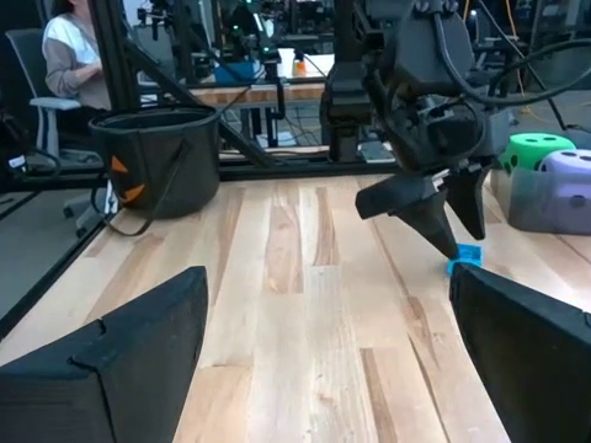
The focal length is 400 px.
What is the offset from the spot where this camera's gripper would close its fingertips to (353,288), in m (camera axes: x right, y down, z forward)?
(0.049, 0.052, 0.304)

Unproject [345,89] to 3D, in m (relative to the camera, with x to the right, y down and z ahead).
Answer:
(0.078, -0.206, 0.620)

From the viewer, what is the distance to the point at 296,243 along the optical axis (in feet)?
1.649

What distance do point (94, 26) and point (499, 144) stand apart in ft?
1.901

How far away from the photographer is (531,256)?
448mm

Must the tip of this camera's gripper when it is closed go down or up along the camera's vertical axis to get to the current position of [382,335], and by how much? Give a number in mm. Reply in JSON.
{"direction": "down", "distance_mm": 83}

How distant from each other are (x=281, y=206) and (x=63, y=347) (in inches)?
21.16

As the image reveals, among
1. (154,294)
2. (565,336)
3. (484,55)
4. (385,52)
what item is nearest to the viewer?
(565,336)

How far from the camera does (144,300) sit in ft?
0.273

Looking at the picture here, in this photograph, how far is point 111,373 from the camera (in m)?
0.061

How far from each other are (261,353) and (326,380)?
6.1cm

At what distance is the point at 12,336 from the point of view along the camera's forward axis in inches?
14.61

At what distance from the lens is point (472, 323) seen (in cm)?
9.5

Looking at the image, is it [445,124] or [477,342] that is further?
[445,124]

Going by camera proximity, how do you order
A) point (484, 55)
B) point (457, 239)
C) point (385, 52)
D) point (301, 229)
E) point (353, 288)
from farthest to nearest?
1. point (484, 55)
2. point (301, 229)
3. point (457, 239)
4. point (353, 288)
5. point (385, 52)

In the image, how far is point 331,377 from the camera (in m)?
0.315

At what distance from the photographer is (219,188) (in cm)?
67.7

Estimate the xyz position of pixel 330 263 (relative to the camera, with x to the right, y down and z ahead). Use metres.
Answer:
(0.040, 0.048, 0.455)

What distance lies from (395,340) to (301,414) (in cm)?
10.7

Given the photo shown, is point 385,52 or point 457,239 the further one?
point 457,239

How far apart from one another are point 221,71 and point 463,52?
161.3cm

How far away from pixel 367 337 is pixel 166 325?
11.64 inches

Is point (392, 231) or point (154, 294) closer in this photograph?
point (154, 294)

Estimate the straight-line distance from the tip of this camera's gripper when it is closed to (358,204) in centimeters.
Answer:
27.2

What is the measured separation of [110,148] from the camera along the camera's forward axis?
0.514 meters

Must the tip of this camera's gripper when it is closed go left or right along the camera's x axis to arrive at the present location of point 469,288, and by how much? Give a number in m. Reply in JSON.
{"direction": "right", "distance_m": 0.030}

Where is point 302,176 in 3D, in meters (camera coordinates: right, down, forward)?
(0.012, -0.079, 0.704)
